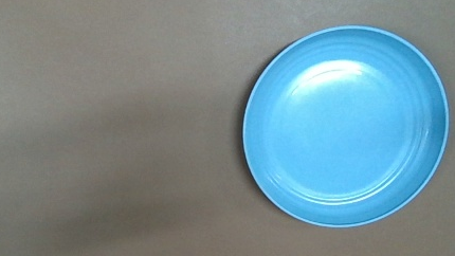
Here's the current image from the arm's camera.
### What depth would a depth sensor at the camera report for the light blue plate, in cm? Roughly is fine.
41 centimetres.

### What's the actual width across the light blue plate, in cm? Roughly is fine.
20 centimetres.

